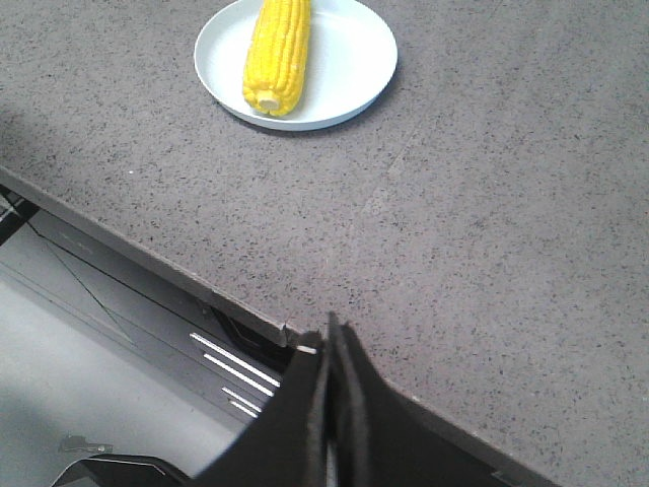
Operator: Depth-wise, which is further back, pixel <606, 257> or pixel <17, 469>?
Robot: Pixel <17, 469> is the more distant one.
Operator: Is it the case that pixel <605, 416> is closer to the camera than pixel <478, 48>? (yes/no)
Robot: Yes
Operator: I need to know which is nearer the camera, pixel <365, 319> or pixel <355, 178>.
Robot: Closer: pixel <365, 319>
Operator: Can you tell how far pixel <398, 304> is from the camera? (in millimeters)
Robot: 346 mm, roughly.
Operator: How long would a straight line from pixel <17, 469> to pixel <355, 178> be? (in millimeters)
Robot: Estimated: 1117 mm.
